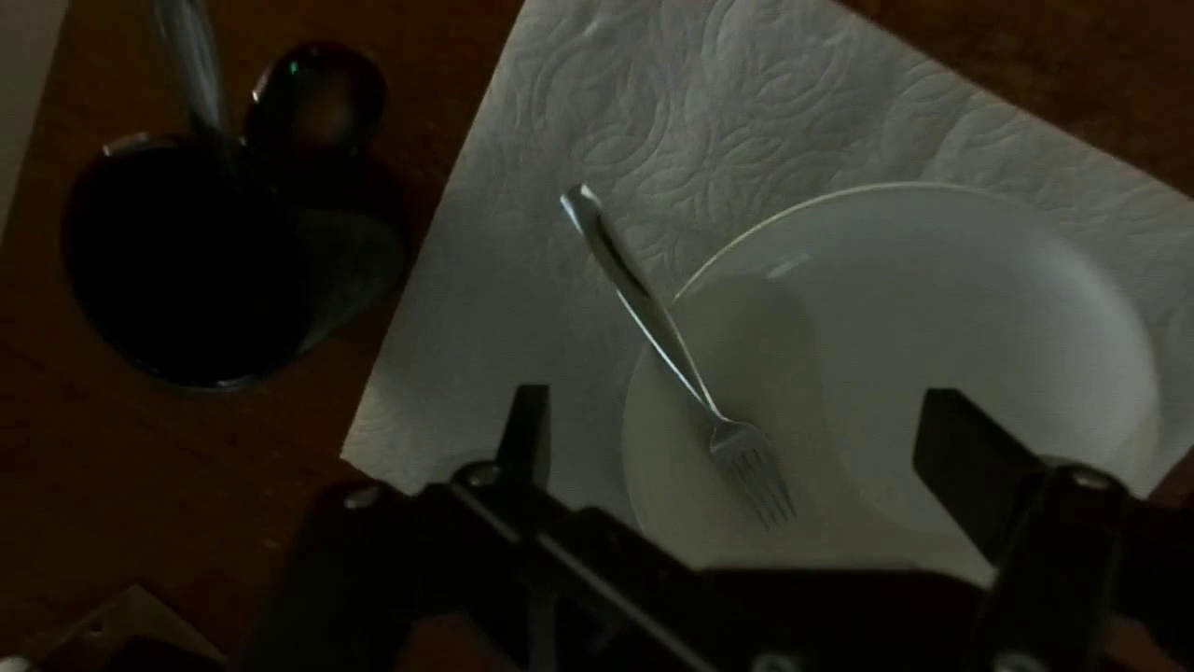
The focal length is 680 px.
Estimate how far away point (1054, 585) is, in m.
0.08
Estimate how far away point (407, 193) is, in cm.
30.6
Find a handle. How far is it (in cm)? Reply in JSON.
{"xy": [582, 206], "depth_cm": 29.9}
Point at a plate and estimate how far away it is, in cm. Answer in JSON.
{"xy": [901, 290], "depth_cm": 29.1}
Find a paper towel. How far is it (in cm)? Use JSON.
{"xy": [723, 108], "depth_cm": 28.2}
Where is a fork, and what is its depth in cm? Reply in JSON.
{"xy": [740, 449], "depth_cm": 31.5}
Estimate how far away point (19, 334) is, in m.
0.34
